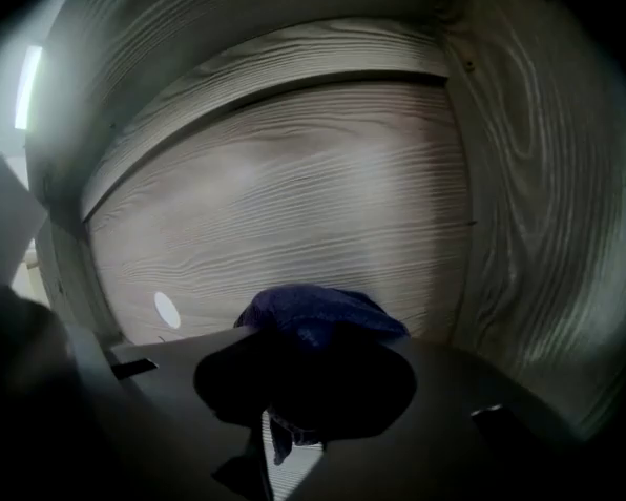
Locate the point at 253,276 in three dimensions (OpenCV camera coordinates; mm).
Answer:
(-46, 21, 120)

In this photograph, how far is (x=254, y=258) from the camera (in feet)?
0.380

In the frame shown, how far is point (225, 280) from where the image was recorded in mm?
124

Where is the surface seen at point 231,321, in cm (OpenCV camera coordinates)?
(-7.6, 6.8, 13.5)

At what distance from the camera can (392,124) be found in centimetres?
8.1

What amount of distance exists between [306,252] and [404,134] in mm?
106

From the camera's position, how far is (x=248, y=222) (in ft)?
0.359

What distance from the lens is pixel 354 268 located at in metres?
0.109

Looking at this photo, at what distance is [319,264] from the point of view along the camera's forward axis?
111 millimetres

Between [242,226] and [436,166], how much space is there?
145 millimetres

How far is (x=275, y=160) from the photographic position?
0.315ft

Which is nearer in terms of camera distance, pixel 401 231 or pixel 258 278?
pixel 401 231

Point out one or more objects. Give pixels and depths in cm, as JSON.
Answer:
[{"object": "blue cloth", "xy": [316, 314], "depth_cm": 8.8}]

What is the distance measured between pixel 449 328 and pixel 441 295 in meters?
0.040

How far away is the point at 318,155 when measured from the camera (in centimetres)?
9.3

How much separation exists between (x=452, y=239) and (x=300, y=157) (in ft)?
0.399

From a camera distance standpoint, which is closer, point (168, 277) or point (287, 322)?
point (287, 322)

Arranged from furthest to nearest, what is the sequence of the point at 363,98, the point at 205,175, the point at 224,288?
the point at 224,288, the point at 205,175, the point at 363,98
